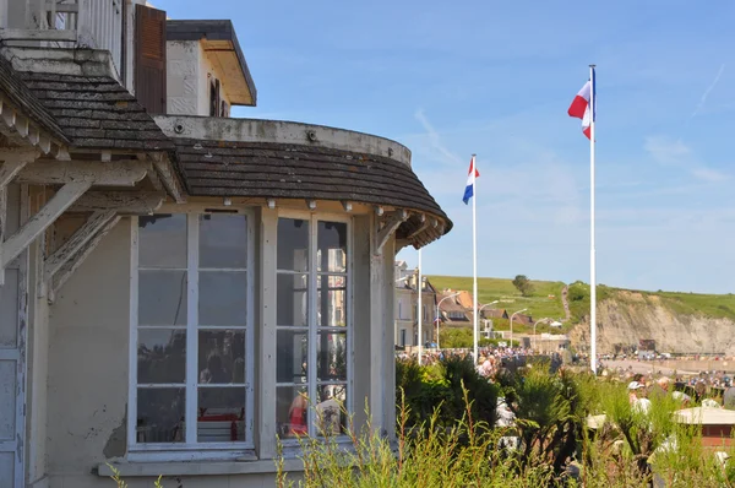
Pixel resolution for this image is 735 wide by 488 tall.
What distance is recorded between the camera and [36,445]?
30.1 ft

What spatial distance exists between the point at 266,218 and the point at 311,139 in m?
0.87

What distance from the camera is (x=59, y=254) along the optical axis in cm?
934

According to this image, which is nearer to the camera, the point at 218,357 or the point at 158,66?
the point at 218,357

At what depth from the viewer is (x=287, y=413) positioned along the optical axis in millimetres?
10281

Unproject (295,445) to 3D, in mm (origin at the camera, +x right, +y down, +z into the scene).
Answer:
(-677, 1904, 10211)

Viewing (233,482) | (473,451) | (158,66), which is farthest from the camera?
(158,66)

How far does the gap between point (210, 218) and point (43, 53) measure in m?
2.40

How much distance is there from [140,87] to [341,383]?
467cm

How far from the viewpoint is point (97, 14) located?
10484mm

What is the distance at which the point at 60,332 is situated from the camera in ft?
32.1

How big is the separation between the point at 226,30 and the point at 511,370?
673 cm

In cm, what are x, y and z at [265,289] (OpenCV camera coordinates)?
(-96, 43, 1012)

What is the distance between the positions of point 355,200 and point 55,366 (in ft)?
10.2

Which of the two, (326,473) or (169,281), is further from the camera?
(169,281)

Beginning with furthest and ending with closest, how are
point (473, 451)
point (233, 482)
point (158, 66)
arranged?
1. point (158, 66)
2. point (233, 482)
3. point (473, 451)

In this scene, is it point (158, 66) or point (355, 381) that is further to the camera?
point (158, 66)

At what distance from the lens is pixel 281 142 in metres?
10.1

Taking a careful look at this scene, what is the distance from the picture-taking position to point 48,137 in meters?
7.11

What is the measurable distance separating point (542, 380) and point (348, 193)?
440cm

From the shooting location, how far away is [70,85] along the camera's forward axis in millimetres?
8188

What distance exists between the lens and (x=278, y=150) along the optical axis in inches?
394

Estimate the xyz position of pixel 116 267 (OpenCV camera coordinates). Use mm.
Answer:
(-2310, 220, 9969)
